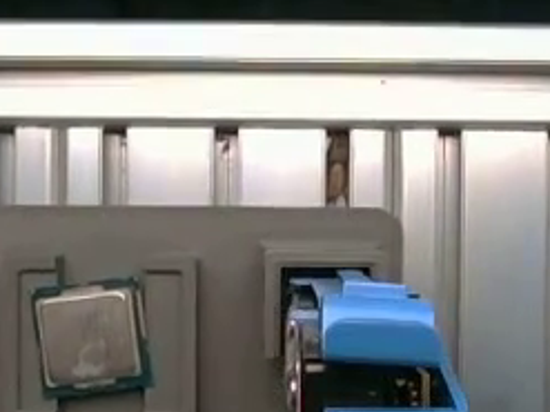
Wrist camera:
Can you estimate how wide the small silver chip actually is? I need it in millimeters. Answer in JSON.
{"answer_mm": 35}
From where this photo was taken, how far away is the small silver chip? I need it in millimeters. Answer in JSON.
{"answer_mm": 295}
